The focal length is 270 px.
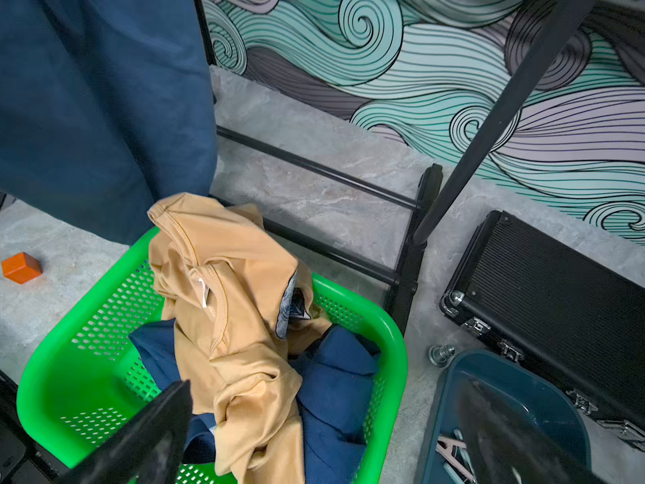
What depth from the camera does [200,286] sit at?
289 mm

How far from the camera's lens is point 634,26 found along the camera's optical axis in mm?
372

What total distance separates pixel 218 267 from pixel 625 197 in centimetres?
71.8

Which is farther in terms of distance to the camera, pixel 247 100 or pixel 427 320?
pixel 247 100

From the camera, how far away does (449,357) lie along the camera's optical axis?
1.262ft

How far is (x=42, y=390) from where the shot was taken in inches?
11.01

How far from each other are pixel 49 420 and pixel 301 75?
725mm

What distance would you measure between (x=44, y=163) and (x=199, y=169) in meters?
0.16

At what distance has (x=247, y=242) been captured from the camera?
0.29 meters

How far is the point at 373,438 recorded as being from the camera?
0.28 meters

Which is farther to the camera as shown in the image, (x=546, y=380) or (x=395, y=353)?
(x=546, y=380)

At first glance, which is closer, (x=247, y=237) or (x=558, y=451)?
(x=558, y=451)

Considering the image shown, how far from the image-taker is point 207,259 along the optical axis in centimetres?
29.3

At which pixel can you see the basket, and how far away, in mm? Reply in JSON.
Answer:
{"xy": [51, 376], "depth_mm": 291}

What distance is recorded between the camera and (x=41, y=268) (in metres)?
0.44

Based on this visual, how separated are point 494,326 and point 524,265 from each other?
0.12m

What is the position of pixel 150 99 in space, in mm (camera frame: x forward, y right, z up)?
(287, -184, 142)

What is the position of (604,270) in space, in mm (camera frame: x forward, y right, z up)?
(430, 442, -42)
